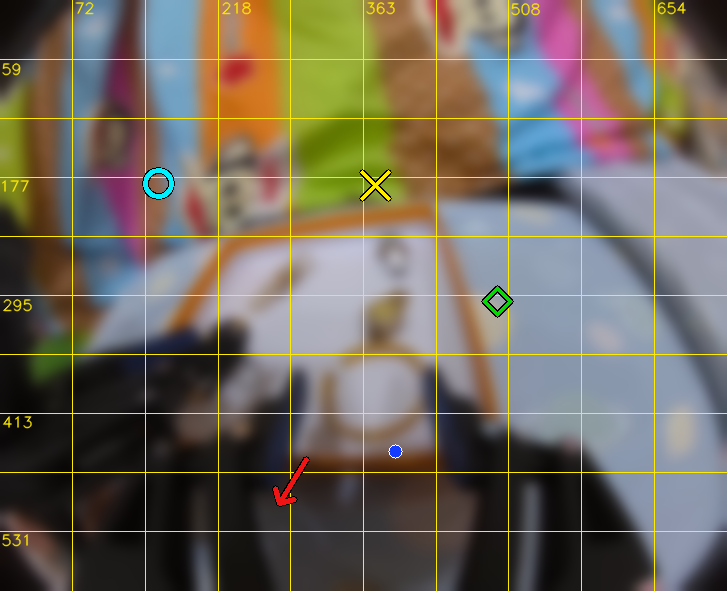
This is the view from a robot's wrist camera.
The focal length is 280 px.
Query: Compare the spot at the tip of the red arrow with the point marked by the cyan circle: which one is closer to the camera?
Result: spot at the tip of the red arrow
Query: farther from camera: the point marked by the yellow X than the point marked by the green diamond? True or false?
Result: True.
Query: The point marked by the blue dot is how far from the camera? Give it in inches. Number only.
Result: 4.8
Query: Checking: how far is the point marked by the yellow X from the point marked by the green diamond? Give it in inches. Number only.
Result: 8.8
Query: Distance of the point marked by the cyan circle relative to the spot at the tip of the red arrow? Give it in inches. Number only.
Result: 22.0
